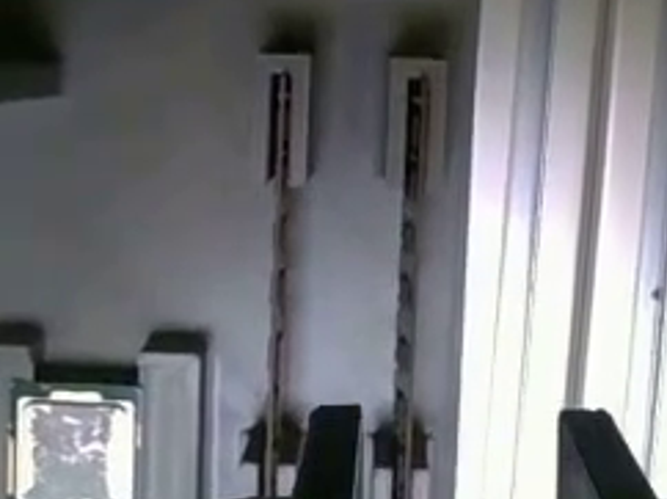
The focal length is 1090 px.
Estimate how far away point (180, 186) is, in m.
0.307
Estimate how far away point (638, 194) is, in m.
0.316
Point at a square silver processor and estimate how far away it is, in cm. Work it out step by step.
Pixel: (75, 434)
Edge pixels: (12, 449), (139, 449)
Size in pixels = 139 - 12 = 127 px
Real size ~ 3.5 cm
Distance = focal length * real size / size in pixels = 1090 * 3.5 / 127 = 30.0 cm
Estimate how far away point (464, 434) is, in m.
0.319
